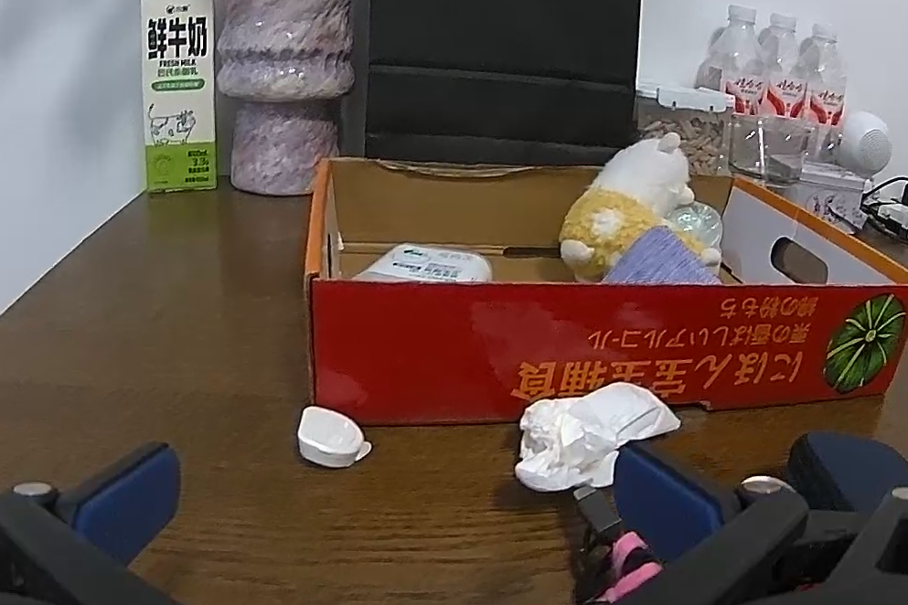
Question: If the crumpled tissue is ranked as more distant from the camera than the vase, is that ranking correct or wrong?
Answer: wrong

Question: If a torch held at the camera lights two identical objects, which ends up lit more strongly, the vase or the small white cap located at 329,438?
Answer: the small white cap

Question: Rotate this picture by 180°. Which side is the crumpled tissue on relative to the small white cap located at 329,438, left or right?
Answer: left

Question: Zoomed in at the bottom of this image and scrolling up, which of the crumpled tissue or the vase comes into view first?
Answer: the crumpled tissue

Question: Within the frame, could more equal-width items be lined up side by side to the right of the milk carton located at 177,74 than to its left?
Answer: yes

